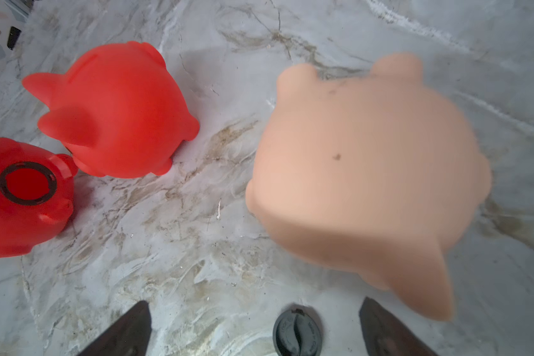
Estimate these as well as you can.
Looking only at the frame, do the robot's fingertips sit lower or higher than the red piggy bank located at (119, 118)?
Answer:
lower
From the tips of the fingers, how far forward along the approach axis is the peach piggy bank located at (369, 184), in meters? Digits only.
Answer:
0.014
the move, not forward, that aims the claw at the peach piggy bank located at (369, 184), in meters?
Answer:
0.044 to the right, then 0.051 up
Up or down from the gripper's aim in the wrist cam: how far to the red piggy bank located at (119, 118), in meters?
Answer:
0.059 up
